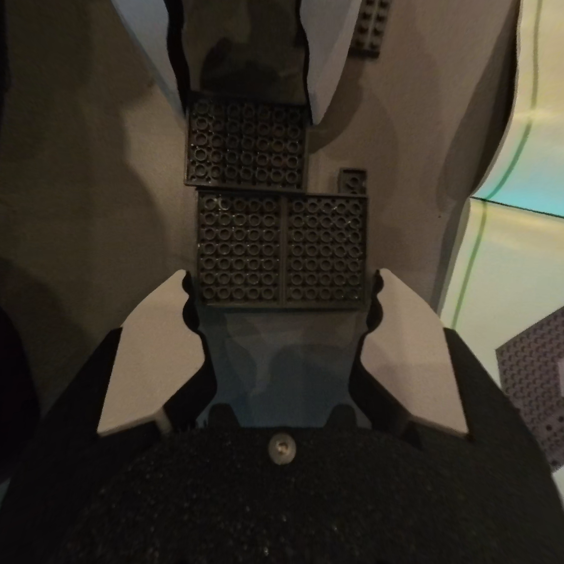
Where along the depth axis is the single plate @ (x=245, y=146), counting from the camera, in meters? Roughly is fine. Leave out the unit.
0.13

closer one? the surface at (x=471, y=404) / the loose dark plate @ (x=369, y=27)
surface at (x=471, y=404)

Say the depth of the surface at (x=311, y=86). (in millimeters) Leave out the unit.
109

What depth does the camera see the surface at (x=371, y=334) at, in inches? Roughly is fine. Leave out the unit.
3

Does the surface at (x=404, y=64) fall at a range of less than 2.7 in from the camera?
no

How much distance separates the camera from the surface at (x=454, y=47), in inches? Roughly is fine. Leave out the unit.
5

